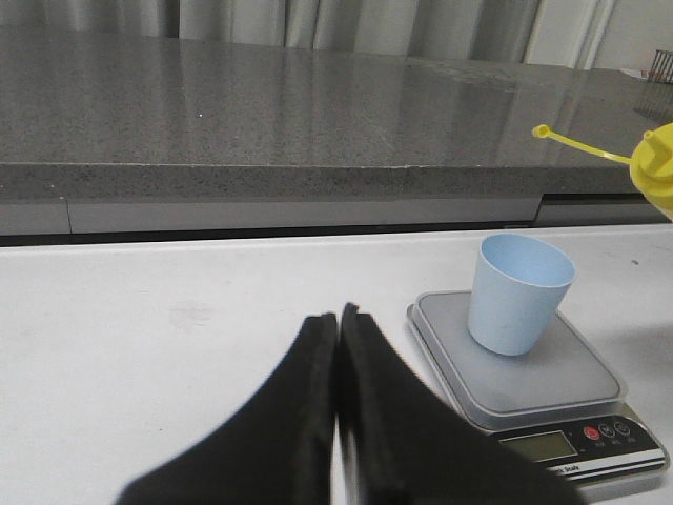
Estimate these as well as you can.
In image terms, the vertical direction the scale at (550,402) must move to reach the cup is up.
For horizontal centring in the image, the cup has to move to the left.
